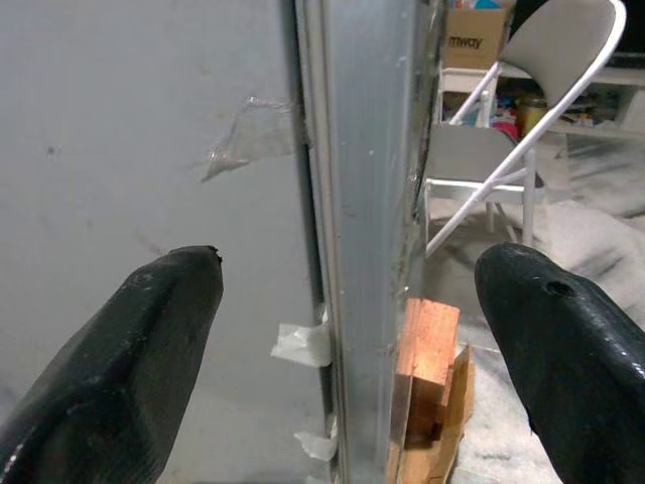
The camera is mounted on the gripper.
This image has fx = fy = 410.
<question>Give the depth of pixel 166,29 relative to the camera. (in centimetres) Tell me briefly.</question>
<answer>Estimated at 14.7 cm.</answer>
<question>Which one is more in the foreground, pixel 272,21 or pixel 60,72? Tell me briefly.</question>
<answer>Pixel 272,21 is closer.</answer>
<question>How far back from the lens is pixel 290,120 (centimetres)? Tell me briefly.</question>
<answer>The camera is 15.5 cm from pixel 290,120.</answer>
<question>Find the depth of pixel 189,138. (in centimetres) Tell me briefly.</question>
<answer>Around 17.4 cm.</answer>
